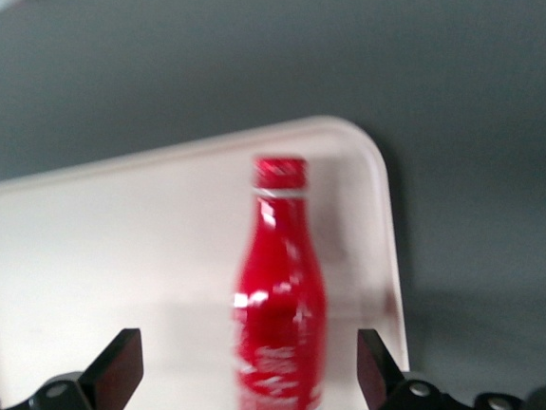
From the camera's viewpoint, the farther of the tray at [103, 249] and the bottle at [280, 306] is the tray.
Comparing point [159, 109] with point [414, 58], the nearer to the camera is point [414, 58].
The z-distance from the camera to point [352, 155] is twenty-two centimetres.
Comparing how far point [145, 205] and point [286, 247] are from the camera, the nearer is point [286, 247].
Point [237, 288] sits twenty-one centimetres from the camera.
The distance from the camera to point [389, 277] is twenty-two centimetres.
